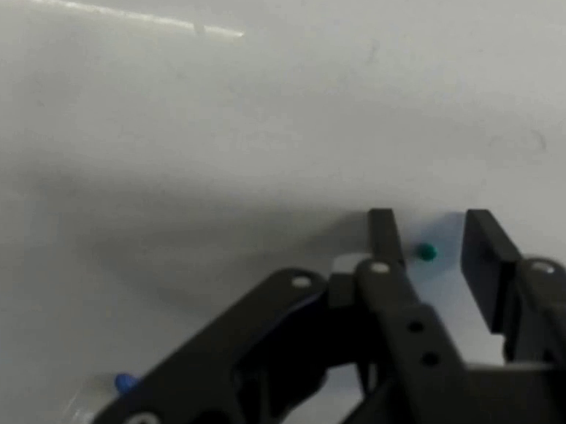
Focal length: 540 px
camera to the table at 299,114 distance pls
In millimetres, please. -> 164 millimetres from the camera.
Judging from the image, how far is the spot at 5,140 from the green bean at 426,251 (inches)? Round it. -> Just about 5 inches.
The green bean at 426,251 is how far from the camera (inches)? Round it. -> The green bean at 426,251 sits about 7 inches away.
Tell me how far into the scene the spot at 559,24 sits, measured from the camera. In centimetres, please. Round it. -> Estimated at 15 centimetres.
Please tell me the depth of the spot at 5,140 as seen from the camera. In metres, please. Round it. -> 0.17 metres or so.
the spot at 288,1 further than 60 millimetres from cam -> yes
